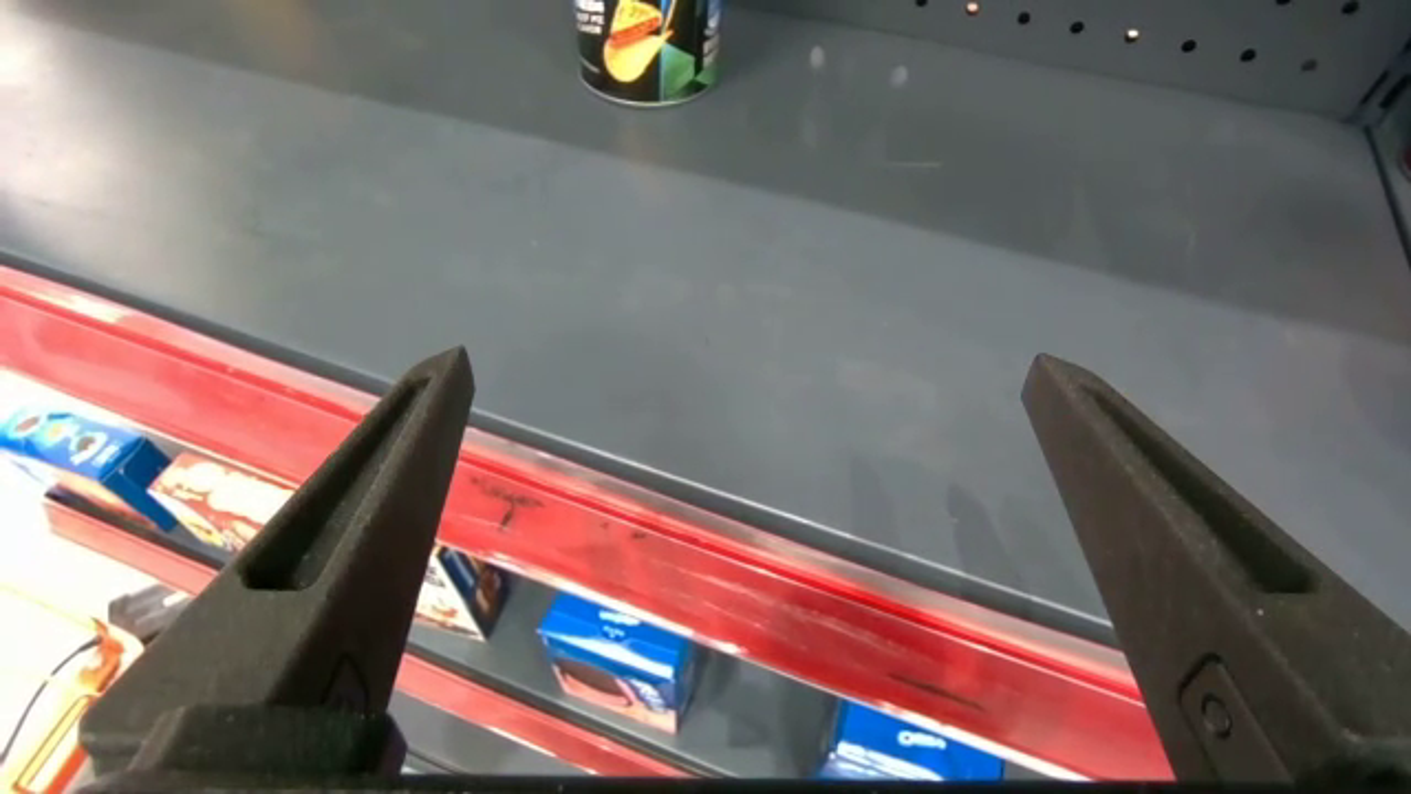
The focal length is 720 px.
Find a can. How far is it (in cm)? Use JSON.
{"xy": [649, 40], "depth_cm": 31.3}
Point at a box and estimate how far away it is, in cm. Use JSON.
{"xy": [625, 662], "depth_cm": 37.5}
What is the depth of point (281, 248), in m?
0.260
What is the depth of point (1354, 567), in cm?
19.4
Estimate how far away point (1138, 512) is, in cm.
9.0
